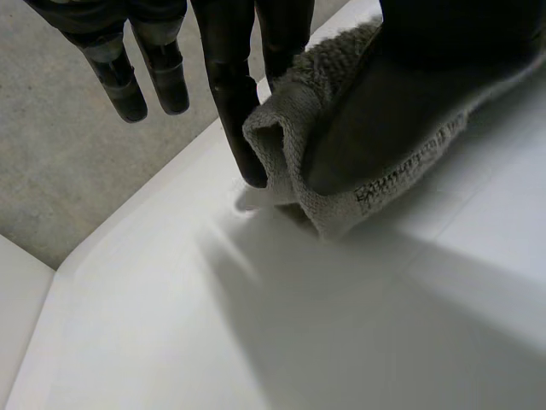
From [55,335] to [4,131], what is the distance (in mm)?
344

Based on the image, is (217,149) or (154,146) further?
(154,146)

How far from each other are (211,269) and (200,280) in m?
0.011

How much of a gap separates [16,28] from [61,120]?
132mm

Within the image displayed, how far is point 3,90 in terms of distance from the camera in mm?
491

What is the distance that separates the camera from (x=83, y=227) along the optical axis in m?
0.583

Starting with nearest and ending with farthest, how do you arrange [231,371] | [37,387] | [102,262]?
[231,371] < [37,387] < [102,262]

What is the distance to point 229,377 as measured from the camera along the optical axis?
0.529 ft

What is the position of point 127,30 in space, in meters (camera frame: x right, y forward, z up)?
(-0.236, 0.535, 0.286)

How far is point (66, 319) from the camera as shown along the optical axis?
36.0 centimetres

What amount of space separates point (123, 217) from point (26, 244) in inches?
7.30

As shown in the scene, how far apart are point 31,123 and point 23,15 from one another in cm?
15.0

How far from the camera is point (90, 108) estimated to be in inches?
21.33

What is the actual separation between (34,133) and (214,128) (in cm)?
27.9

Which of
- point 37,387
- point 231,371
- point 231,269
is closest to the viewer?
point 231,371

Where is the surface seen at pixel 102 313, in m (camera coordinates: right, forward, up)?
(-0.160, 0.310, -0.099)

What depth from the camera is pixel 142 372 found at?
0.208 meters

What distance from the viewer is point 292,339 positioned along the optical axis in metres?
0.153

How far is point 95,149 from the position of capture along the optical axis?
56.0 cm

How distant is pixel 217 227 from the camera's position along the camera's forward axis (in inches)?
11.36

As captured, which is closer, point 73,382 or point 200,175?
point 73,382

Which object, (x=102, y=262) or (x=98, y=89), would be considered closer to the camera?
(x=102, y=262)

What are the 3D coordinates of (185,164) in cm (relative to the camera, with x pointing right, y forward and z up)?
(-13.7, 51.9, 6.7)
